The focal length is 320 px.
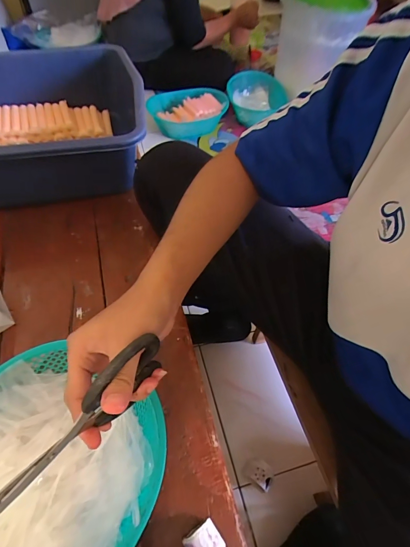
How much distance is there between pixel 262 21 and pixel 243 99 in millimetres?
1057

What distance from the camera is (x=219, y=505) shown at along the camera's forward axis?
1.247 feet

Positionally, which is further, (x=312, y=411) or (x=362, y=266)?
(x=312, y=411)

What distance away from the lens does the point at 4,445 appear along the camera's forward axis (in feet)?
1.099

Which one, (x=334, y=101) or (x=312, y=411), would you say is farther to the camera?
(x=312, y=411)

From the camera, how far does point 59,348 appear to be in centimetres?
38.2

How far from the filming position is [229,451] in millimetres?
685

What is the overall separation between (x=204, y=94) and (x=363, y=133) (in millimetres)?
1243

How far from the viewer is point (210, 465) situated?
1.318 ft

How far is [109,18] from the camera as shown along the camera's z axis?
4.742 feet

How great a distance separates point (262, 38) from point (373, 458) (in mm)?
2309

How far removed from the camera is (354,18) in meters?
1.234

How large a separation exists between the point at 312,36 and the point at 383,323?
4.551 feet

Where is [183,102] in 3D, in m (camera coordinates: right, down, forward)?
(-0.086, -0.695, 1.323)

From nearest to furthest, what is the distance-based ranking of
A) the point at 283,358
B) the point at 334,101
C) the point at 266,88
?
the point at 334,101, the point at 283,358, the point at 266,88

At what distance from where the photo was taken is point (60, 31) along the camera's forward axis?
1792 millimetres

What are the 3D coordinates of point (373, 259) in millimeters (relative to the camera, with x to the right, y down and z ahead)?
(158, -13, 305)

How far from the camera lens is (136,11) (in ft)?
4.562

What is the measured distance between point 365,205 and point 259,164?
131 millimetres

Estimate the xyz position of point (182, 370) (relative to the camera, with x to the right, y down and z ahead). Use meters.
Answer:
(-0.032, 0.138, 0.465)

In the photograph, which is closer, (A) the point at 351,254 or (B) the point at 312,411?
(A) the point at 351,254

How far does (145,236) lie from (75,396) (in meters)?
0.386

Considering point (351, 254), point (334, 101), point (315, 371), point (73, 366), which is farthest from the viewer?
point (315, 371)
